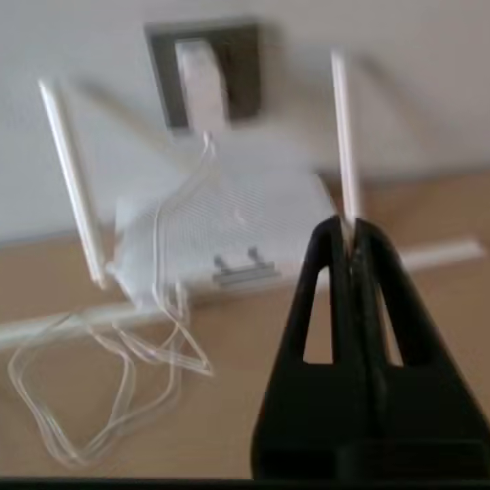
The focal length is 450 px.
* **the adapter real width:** 1.3 in.
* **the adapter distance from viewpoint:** 14.1 in.
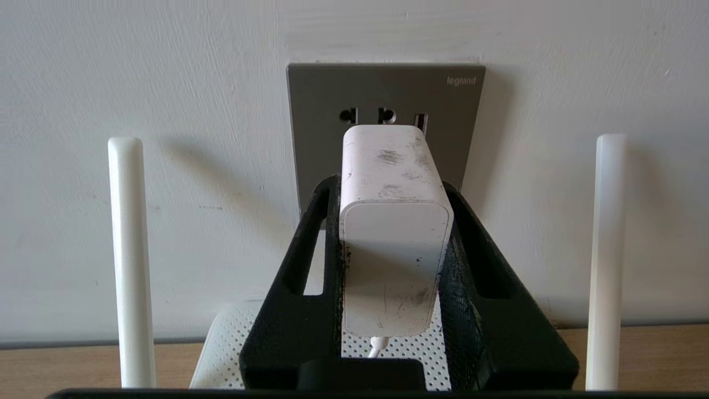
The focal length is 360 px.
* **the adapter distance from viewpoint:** 3.8 in.
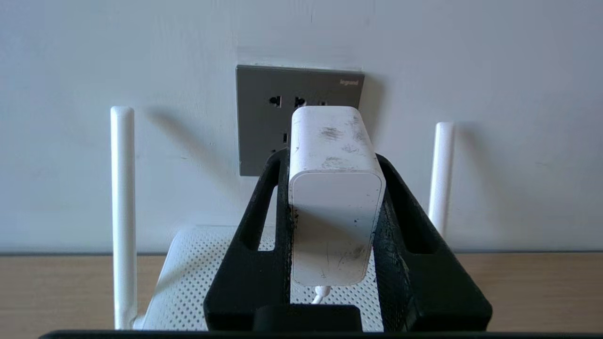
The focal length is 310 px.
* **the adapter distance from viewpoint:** 3.6 in.
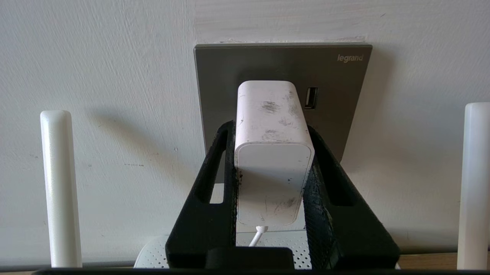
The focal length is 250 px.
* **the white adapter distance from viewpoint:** 3.7 in.
